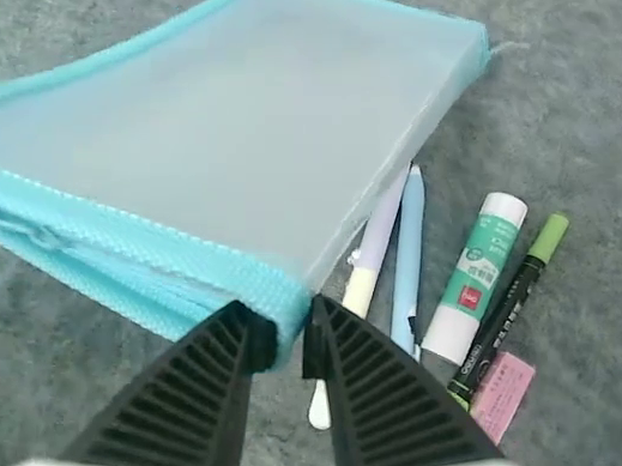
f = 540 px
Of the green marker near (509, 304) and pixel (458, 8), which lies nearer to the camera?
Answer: the green marker near (509, 304)
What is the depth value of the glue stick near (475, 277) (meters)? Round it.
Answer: Looks like 0.24 meters.
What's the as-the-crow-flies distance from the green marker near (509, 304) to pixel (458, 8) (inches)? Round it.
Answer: About 6 inches, straight-line.
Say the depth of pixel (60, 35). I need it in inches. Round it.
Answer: It's about 11 inches away.
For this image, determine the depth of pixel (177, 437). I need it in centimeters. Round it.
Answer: Looks like 9 centimeters.
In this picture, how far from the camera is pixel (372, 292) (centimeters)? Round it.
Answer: It's roughly 25 centimeters from the lens.
